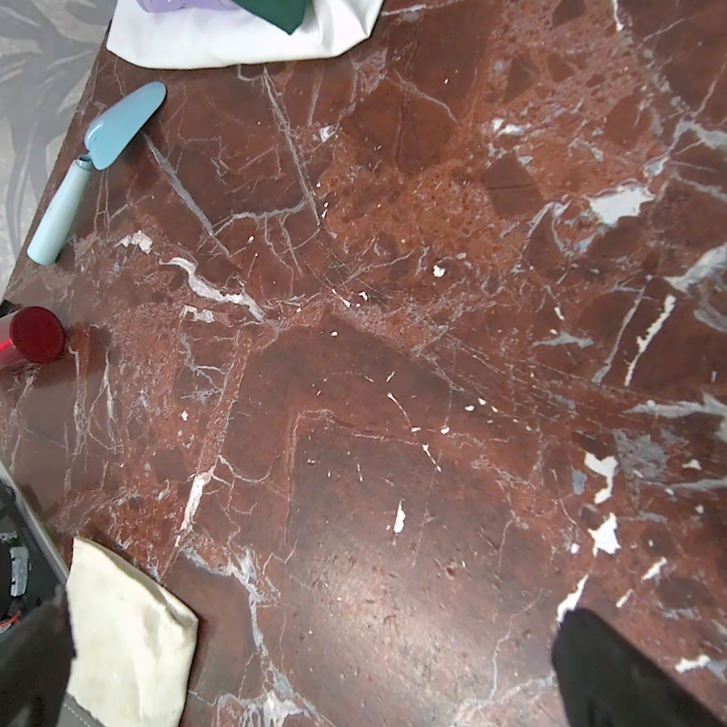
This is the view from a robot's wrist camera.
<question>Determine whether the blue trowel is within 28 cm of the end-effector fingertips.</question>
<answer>no</answer>
